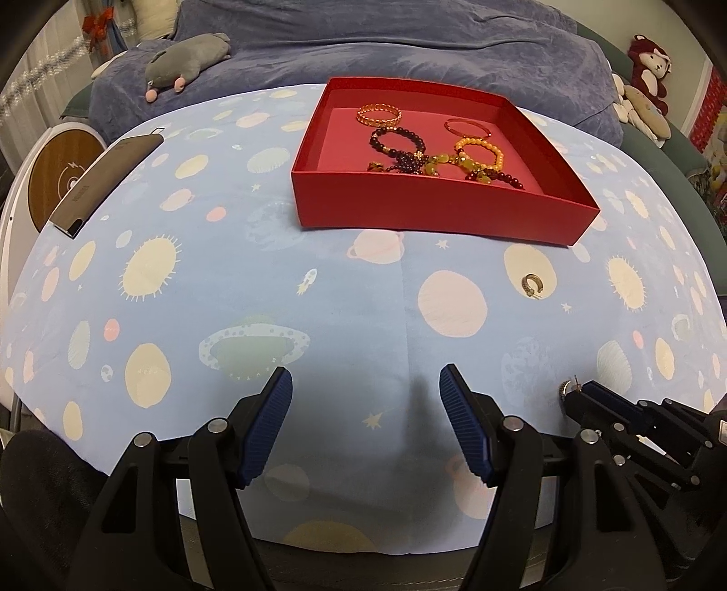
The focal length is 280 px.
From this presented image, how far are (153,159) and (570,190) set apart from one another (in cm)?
50.9

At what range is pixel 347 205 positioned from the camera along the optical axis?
0.18 meters

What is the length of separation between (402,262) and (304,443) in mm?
129

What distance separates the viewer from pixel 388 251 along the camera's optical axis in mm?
192

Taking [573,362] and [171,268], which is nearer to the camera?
[573,362]

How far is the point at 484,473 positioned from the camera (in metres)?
0.06

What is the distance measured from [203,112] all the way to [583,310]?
1.940ft

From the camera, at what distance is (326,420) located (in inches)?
5.43

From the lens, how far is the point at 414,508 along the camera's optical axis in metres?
0.11

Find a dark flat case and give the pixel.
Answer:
(105, 181)

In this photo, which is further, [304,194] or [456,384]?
[304,194]

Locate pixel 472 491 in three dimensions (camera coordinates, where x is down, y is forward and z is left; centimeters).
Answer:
(10.5, 11.5, -5.8)

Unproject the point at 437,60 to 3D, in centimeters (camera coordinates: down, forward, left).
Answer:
(-79.3, 67.0, -24.8)

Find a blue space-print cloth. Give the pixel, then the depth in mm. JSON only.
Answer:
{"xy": [272, 296], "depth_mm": 175}

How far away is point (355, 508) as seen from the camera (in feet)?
0.37

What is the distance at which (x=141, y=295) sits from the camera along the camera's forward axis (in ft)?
0.56

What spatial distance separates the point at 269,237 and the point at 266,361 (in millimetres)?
94

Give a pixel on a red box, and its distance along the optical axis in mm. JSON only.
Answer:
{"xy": [435, 213], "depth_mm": 184}

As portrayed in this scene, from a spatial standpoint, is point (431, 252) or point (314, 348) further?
point (431, 252)

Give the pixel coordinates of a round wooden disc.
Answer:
[59,177]

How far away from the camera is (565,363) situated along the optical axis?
153mm
